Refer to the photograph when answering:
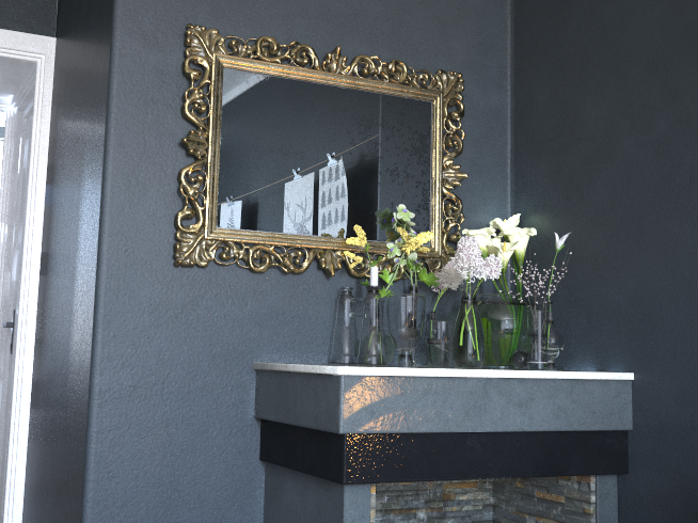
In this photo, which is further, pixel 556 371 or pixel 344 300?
pixel 344 300

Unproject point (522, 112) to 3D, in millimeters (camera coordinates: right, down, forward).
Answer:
(638, -549, 3478)

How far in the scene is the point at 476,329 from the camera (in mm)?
3003

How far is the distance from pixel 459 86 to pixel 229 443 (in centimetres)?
149

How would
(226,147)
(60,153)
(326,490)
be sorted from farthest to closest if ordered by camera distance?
(60,153)
(226,147)
(326,490)

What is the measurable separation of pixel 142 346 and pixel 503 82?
5.46ft

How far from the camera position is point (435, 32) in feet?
11.2

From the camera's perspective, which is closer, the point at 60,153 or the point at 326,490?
the point at 326,490

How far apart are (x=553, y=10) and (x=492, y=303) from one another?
109cm

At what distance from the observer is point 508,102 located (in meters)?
3.54

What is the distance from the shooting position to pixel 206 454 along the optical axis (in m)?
2.91

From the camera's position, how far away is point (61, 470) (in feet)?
10.0

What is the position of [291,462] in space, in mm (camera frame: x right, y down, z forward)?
(-166, 581, 2765)

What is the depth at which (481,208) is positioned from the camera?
3.45 metres

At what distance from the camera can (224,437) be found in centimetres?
294

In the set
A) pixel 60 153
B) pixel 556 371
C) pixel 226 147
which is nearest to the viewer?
pixel 556 371

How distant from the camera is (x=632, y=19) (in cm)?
299

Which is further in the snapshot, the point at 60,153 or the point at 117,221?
the point at 60,153

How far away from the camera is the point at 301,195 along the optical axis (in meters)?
3.10

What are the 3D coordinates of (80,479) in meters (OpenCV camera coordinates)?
(-0.79, 0.64, 2.79)

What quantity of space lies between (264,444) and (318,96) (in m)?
1.15

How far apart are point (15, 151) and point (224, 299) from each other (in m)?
2.23

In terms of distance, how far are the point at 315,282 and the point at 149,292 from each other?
0.55 m
